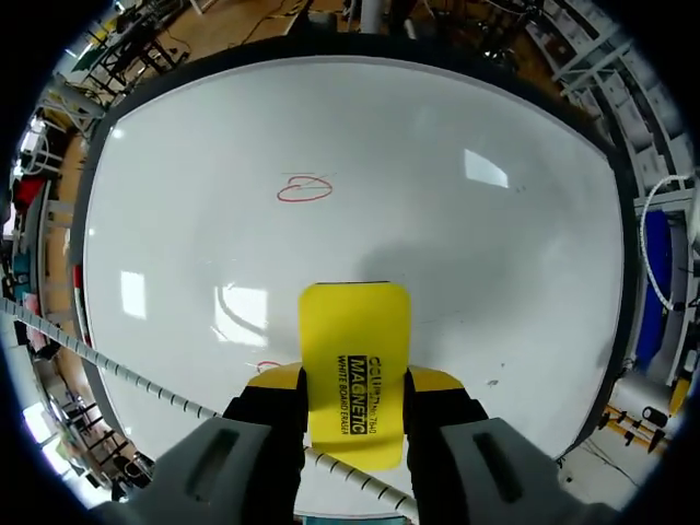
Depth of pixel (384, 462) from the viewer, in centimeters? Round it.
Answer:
8 centimeters
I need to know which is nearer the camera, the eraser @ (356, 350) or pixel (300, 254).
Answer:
the eraser @ (356, 350)
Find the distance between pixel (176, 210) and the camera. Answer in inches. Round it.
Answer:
7 inches
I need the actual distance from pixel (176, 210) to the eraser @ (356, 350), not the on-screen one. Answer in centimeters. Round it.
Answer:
21 centimeters
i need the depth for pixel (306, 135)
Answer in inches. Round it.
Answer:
7 inches
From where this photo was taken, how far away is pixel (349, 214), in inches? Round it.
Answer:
7 inches
